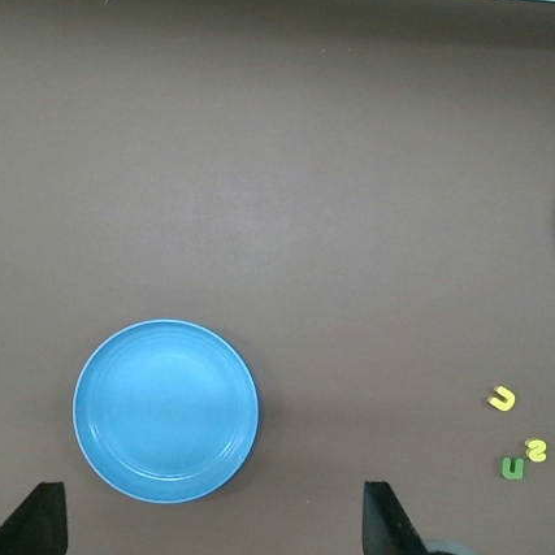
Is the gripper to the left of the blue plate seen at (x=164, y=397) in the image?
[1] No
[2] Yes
[1]
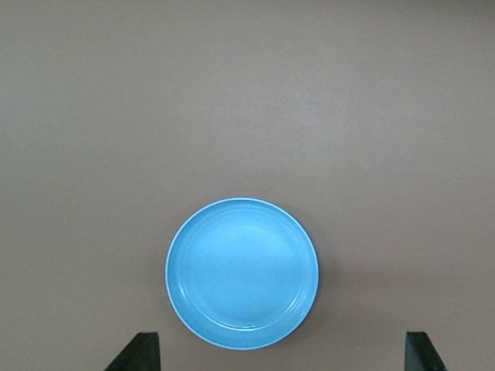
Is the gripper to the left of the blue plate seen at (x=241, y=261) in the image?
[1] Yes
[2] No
[2]
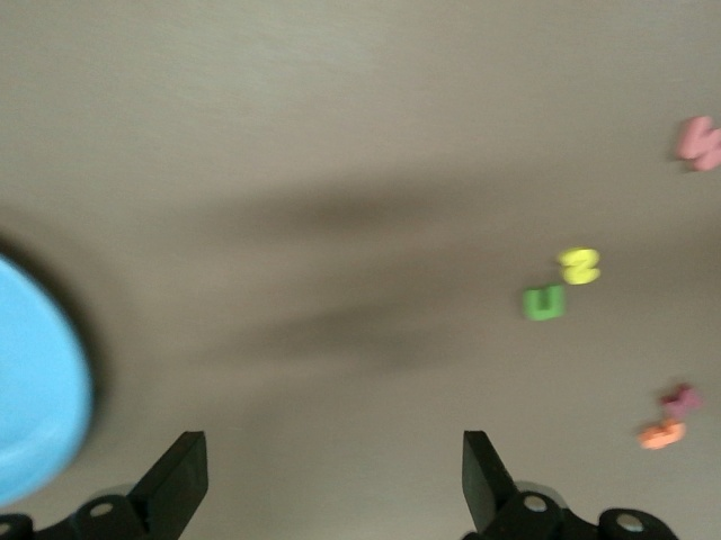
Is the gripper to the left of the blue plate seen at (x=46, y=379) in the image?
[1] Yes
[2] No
[2]
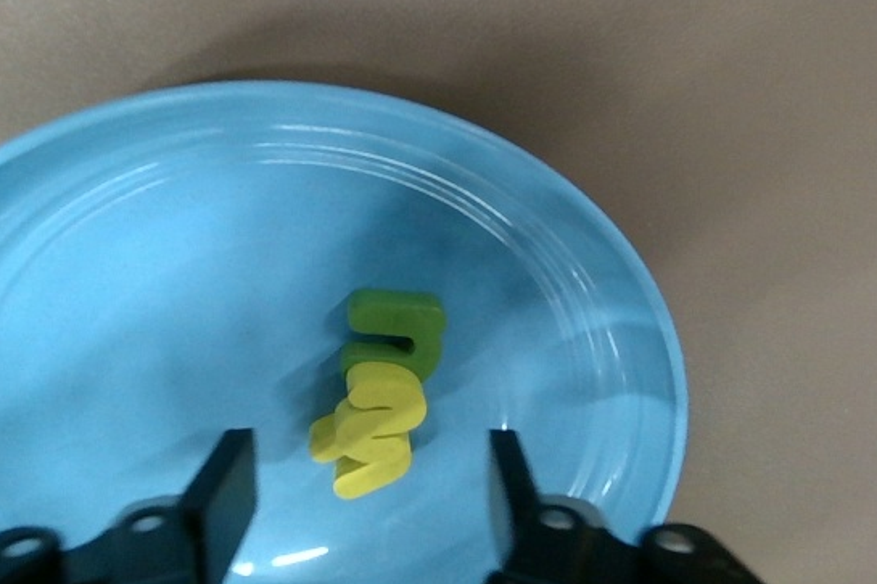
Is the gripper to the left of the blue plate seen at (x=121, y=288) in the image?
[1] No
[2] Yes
[1]
